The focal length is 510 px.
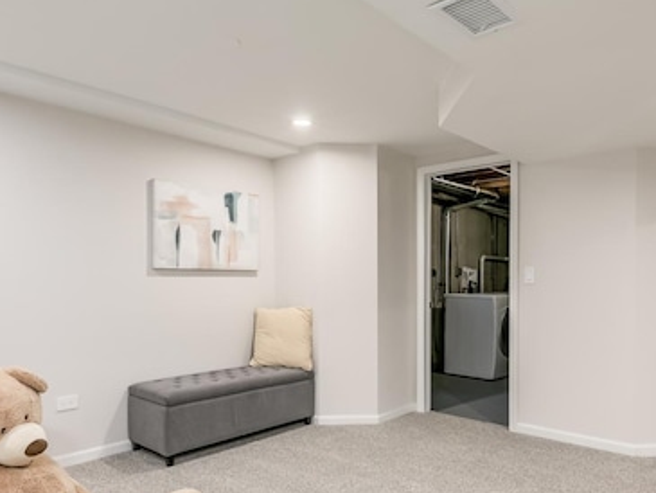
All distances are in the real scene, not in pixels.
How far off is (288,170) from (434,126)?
1291 mm

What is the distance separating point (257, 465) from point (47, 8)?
2.53 metres

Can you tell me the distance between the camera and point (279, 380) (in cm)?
364

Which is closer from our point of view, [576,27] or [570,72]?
[576,27]

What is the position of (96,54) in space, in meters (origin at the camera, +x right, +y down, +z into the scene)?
(-1.09, -0.89, 2.52)

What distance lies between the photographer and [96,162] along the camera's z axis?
10.8 feet

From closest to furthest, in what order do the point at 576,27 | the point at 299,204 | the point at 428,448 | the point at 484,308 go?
the point at 576,27 < the point at 428,448 < the point at 299,204 < the point at 484,308

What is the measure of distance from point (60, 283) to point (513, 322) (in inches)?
122

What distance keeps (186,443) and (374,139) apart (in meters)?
2.50

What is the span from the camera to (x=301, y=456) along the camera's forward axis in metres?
3.18

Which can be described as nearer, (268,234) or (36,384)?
(36,384)

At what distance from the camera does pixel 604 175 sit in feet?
11.0

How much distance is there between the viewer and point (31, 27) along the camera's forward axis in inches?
89.6

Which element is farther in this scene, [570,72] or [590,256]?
[590,256]

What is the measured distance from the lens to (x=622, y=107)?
2.52 m

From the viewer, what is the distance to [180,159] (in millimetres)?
3732

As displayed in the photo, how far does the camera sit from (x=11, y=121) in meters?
2.98

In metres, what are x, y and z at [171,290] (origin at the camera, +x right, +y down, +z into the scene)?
(-1.11, 0.32, 3.62)

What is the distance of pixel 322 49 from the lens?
7.79 ft

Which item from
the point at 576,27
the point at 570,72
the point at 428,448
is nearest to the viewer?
the point at 576,27

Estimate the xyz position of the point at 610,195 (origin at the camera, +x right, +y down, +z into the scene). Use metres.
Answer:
(1.87, -0.33, 3.33)

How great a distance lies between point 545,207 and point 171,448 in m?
2.98

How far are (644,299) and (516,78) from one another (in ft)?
6.41
